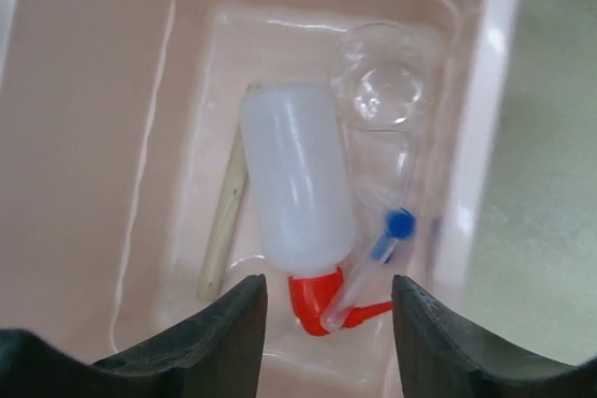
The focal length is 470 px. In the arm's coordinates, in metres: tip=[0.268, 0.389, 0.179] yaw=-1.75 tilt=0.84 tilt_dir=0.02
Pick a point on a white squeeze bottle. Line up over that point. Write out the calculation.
White squeeze bottle: at (288, 116)
Going straight down, the gripper lands at: (382, 245)
Error right in the image ≈ -0.046 m
Error up in the image ≈ 0.077 m
Image right, in the arm's axes = (cos(yaw), sin(yaw)) = (cos(-1.75), sin(-1.75)) = (-0.178, -0.984)
Image up, in the arm's axes = (-sin(yaw), cos(yaw)) = (0.984, -0.178)
Move = error right × image right + error up × image up = -0.046 × (-0.178, -0.984) + 0.077 × (0.984, -0.178) = (0.084, 0.032) m
New position = tip + move = (0.268, 0.389) + (0.084, 0.032) = (0.352, 0.421) m
Distance to move = √(0.084² + 0.032²) = 0.090 m
Lined up before moving (within 0.02 m)? 0.090 ≥ 0.02, so no
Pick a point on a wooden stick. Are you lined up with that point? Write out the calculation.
Wooden stick: at (235, 175)
Going straight down, the gripper lands at: (382, 245)
Error right in the image ≈ -0.100 m
Error up in the image ≈ 0.048 m
Image right, in the arm's axes = (cos(yaw), sin(yaw)) = (cos(-1.75), sin(-1.75)) = (-0.178, -0.984)
Image up, in the arm's axes = (-sin(yaw), cos(yaw)) = (0.984, -0.178)
Move = error right × image right + error up × image up = -0.100 × (-0.178, -0.984) + 0.048 × (0.984, -0.178) = (0.065, 0.090) m
New position = tip + move = (0.268, 0.389) + (0.065, 0.090) = (0.333, 0.479) m
Distance to move = √(0.065² + 0.090²) = 0.111 m
Lined up (within 0.02 m)? 0.111 ≥ 0.02, so no
